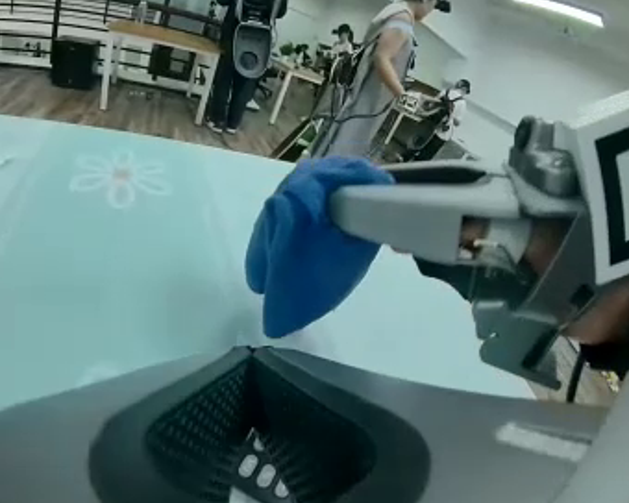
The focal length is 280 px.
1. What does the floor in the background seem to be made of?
It looks like wood or wood-effect planks.
2. Between the cloth at (308, 241) and the point at (335, 174), what's the distance? Reply in plain English.
They're about 44mm apart.
3. Which is the more distant of the point at (87, 82) and the point at (111, 172)? Reply in plain English.
The point at (87, 82), by depth.
4. What's the camera depth reading for the cloth at (308, 241)? Reply in plain English.
Looks like 172mm.
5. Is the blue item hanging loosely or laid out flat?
It is hanging loosely, bunched up where it is held.
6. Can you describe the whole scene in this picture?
A gripper is holding something blue over a pale blue-green surface with a flower design on it. Behind it is a bright room with a wooden floor, desks and several people. Some of the people seem to be wearing or handling equipment.
7. Out of the point at (335, 174) and the point at (226, 97), which is closer in? Reply in plain English.
The point at (335, 174) is nearer.
